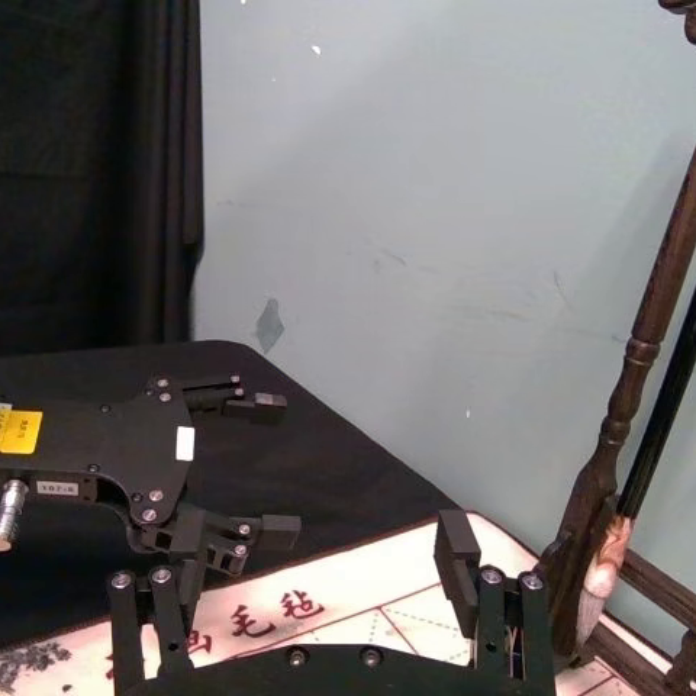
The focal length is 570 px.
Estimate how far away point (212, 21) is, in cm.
80.3
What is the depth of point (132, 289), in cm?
91.5
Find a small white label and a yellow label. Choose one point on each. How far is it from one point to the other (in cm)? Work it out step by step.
Small white label: at (45, 486), depth ≈ 25.5 cm
Yellow label: at (23, 427), depth ≈ 26.4 cm
Gap in the image plane ≈ 2.9 cm
Depth gap = 26.4 - 25.5 = 0.9 cm
Total distance = √(gap in the image plane² + depth gap²) = √(2.9² + 0.9²) = 3.0 cm
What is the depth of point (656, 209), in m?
0.348
